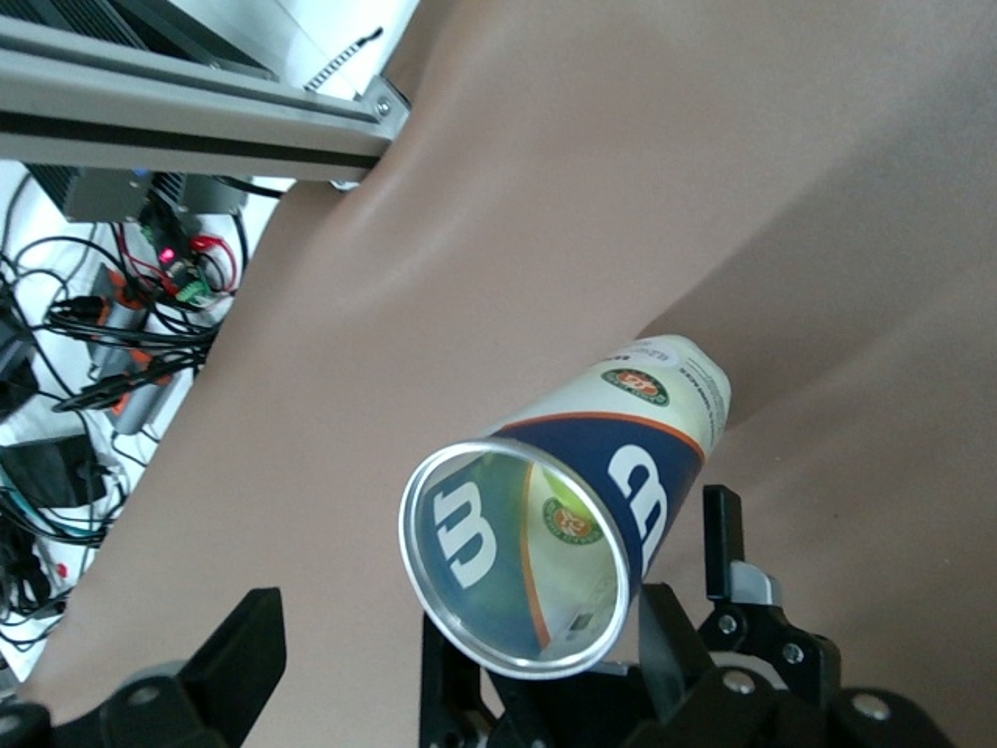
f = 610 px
Say the depth of the can.
=> 20.5 cm.
Relative to where the hand is now, is the can left or right?
=> Right.
Based on the wrist camera, what up or down move of the end effector aligns it with the can?
=> 0.5 cm up.
